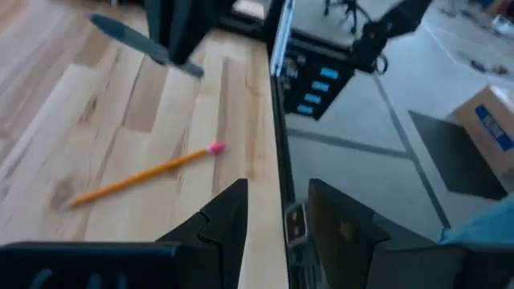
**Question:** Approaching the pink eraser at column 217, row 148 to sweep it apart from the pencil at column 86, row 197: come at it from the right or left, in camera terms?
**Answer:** left

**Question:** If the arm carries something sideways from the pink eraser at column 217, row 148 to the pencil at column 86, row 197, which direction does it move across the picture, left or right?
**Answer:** left

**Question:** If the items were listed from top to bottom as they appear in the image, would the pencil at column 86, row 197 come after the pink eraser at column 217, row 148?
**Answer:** yes

